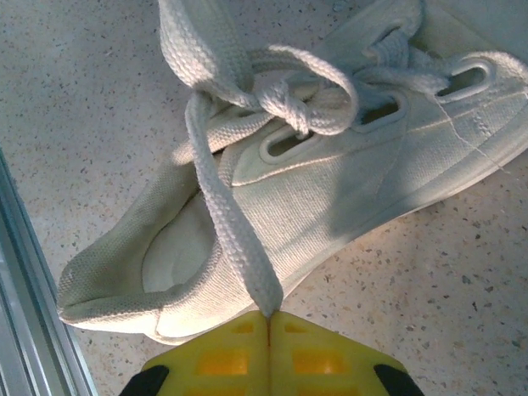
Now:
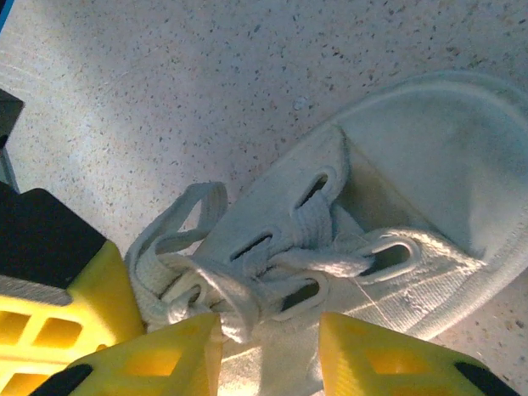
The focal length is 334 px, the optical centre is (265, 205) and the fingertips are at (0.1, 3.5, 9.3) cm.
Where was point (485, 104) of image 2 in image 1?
out of view
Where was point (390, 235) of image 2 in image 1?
[470, 58]
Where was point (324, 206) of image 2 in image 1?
[403, 39]
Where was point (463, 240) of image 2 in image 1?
out of view
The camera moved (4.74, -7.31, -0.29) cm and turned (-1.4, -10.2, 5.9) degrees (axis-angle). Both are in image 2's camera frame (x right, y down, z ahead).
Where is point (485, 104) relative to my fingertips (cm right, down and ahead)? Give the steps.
Match in image 1: out of view, so can't triangulate
Depth by eye ≈ 9.9 cm
Right of the camera = (x − centre x) × depth ÷ focal length = (485 − 265) × 9.9 ÷ 334 = 6.5 cm
Down from the camera = (y − centre y) × depth ÷ focal length = (104 − 205) × 9.9 ÷ 334 = -3.0 cm
From the fingertips = (right, down, depth) − fingertips = (6.5, -3.0, 9.9) − (0.1, 3.5, 9.3) = (6.4, -6.5, 0.6) cm
Between the fingers? no
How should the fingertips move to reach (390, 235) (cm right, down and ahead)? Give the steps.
Match in image 1: (470, 58)
Lens distortion: small
Corrected for the turn = (470, 58) rotated by (1.4, 10.2, -5.9) degrees = (546, 0)
Disparity in y = 0 − 235 = -235 px
Pixels from centre = 0 − 205 = -205 px
Depth = (focal length × move down − pixels from centre × move ahead) ÷ disparity = (334 × (-7.31) − (-205) × (-0.29)) ÷ (-235) = (-2441.54 − 59.45) ÷ (-235) = -2500.99 ÷ (-235) = 10.6 cm
Right of the camera = (x − centre x) × depth ÷ focal length = (390 − 265) × 10.6 ÷ 334 = 4.0 cm
Down from the camera = (y − centre y) × depth ÷ focal length = (235 − 205) × 10.6 ÷ 334 = 1.0 cm
From the fingertips = (right, down, depth) − fingertips = (4.0, 1.0, 10.6) − (0.1, 3.5, 9.3) = (3.9, -2.5, 1.3) cm
Between the fingers? no
